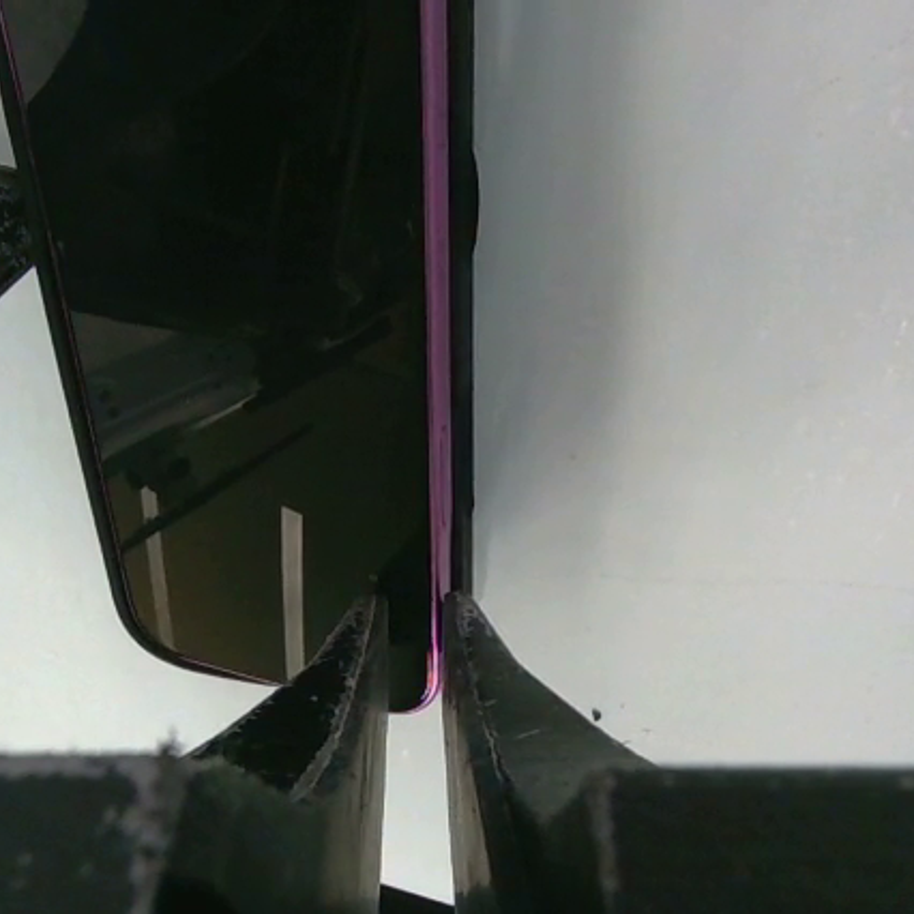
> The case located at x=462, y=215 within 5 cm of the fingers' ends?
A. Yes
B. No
B. No
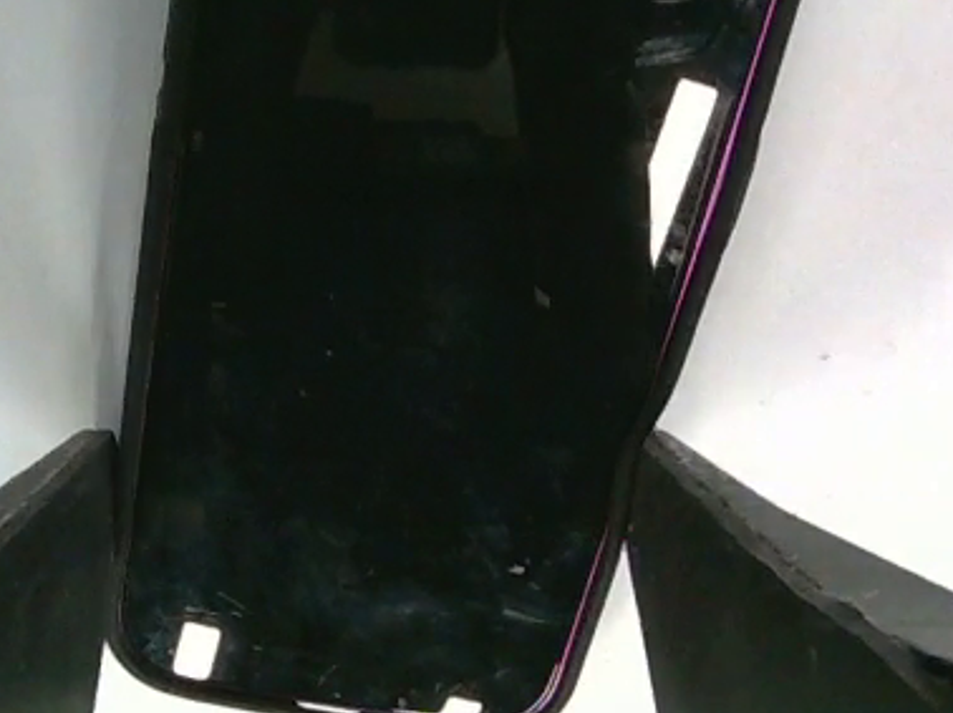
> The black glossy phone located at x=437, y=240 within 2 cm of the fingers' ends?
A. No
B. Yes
A. No
